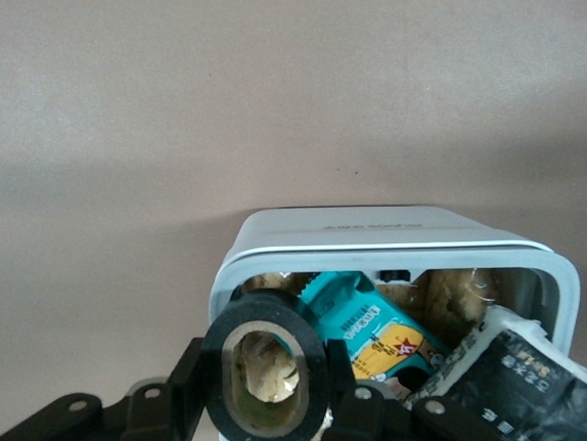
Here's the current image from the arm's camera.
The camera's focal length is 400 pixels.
Where in the image can you see a black square packet?
Answer: (518, 382)
Is there a teal wrapper in this image? Write 1 for yes and 0 for no.
Answer: 1
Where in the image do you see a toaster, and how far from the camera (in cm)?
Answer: No toaster in view, so I can't say.
The small dark tape roll closer than 7cm to the lens? Write 1 for yes and 0 for no.
Answer: 0
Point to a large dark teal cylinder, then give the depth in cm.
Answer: I don't see any large dark teal cylinder in this image.
